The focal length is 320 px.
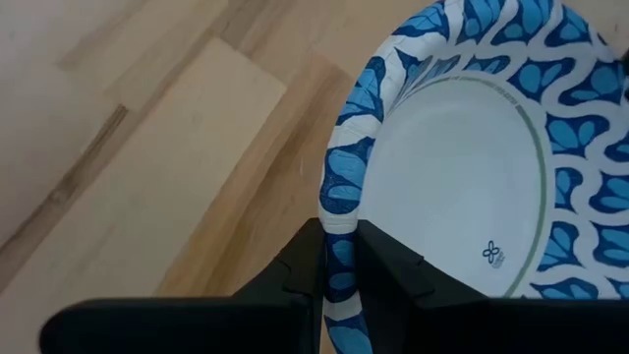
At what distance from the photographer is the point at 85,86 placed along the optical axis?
0.417 ft

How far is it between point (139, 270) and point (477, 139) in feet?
0.546

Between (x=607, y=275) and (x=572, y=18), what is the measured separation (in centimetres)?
12.2

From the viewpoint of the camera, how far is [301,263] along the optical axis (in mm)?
73

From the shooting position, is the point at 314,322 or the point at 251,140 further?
the point at 251,140

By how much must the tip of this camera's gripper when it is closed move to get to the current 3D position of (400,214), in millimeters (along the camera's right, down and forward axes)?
(28, -3, 36)

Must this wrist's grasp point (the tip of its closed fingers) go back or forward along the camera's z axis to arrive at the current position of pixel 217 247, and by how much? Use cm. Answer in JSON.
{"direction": "forward", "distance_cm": 2.7}

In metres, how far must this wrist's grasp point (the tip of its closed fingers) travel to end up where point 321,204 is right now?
0.022

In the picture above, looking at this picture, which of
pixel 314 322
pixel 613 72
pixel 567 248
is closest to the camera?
pixel 314 322

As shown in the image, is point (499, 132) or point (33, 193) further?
point (499, 132)

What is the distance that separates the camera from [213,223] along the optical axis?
5.38 inches

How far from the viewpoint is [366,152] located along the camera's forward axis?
9.4 centimetres

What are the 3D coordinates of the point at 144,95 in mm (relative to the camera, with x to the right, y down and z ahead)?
(-73, -35, 134)

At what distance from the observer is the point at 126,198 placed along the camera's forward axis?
0.127m

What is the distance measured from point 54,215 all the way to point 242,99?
87mm

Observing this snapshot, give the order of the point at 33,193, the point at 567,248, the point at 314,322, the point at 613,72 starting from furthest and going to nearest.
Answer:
1. the point at 567,248
2. the point at 613,72
3. the point at 33,193
4. the point at 314,322

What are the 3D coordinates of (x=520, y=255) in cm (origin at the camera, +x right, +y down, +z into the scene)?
(11.0, 4.1, 17.1)

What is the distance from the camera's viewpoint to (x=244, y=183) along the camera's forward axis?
0.143 meters

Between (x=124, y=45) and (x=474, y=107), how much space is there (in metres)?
0.162

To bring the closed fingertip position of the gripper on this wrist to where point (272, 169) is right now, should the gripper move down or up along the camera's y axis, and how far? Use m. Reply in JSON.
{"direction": "up", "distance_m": 0.024}

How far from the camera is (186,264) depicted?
5.18 inches

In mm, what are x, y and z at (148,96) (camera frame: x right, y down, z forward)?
(-71, -35, 134)

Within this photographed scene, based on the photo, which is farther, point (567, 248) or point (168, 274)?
point (567, 248)

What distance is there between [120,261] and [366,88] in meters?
0.114

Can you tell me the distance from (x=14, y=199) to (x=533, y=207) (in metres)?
0.239

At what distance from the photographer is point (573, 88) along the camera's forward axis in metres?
0.154

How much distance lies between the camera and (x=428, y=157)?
151 mm
